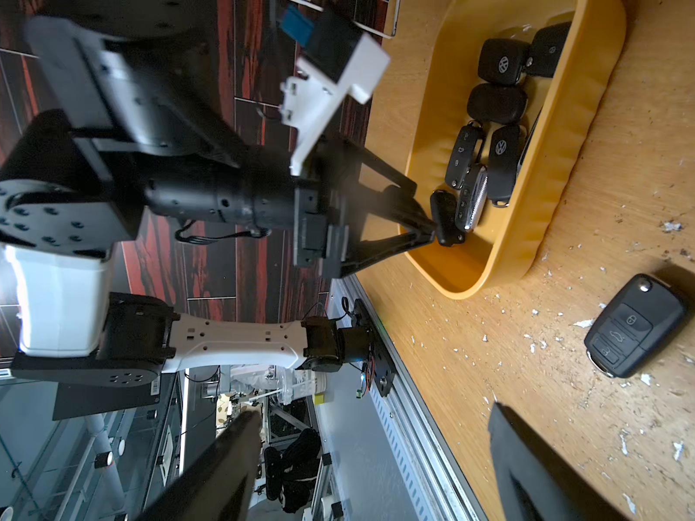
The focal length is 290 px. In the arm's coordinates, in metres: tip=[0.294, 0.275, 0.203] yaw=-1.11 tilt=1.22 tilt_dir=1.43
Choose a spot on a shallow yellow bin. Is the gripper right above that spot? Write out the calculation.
Shallow yellow bin: at (494, 257)
Going straight down, the gripper lands at: (673, 364)
Gap right in the image ≈ -0.068 m
Gap up in the image ≈ 0.063 m
Image right, in the arm's axes = (cos(yaw), sin(yaw)) = (cos(-1.11), sin(-1.11)) = (0.445, -0.896)
Image up, in the arm's axes = (-sin(yaw), cos(yaw)) = (0.896, 0.445)
Move = gap right * image right + gap up * image up = -0.068 * (0.445, -0.896) + 0.063 * (0.896, 0.445) = (0.026, 0.089) m
Target = tip + move = (0.294, 0.275) + (0.026, 0.089) = (0.320, 0.364) m
Length of the move = sqrt(0.026^2 + 0.089^2) = 0.093 m
Lined up (within 0.02 m)? 0.093 >= 0.02, so no
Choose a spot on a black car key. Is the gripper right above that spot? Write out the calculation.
Black car key: at (639, 322)
Going straight down, the gripper lands at: (673, 364)
Gap right in the image ≈ -0.006 m
Gap up in the image ≈ 0.023 m
Image right, in the arm's axes = (cos(yaw), sin(yaw)) = (cos(-1.11), sin(-1.11)) = (0.445, -0.896)
Image up, in the arm's axes = (-sin(yaw), cos(yaw)) = (0.896, 0.445)
Move = gap right * image right + gap up * image up = -0.006 * (0.445, -0.896) + 0.023 * (0.896, 0.445) = (0.018, 0.016) m
Target = tip + move = (0.294, 0.275) + (0.018, 0.016) = (0.312, 0.291) m
Length of the move = sqrt(0.018^2 + 0.016^2) = 0.024 m
Lined up (within 0.02 m)? 0.024 >= 0.02, so no
